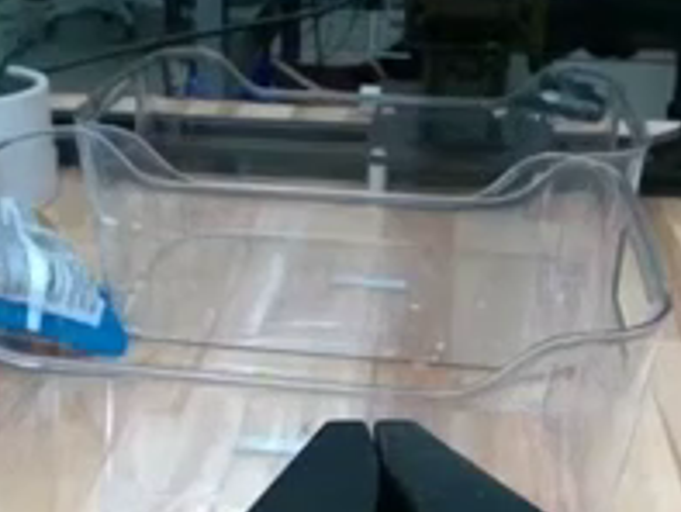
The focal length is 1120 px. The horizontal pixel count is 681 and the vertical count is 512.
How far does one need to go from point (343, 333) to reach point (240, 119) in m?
0.266

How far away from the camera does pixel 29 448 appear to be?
0.383 meters

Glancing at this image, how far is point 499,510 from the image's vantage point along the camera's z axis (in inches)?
3.31

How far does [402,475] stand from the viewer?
0.092 m

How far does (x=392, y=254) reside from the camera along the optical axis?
0.595 meters

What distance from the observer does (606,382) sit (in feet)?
1.233

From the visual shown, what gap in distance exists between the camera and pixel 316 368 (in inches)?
22.26

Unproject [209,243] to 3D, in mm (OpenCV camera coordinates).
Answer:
(-73, -6, 609)

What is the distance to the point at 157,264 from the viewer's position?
61.1 centimetres

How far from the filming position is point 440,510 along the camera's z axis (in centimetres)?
8.4

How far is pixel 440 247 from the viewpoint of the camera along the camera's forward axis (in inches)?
23.23

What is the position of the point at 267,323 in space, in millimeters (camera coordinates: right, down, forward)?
(-40, 36, 598)

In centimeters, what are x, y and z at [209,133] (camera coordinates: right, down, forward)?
(-9.6, -8.8, 80.6)
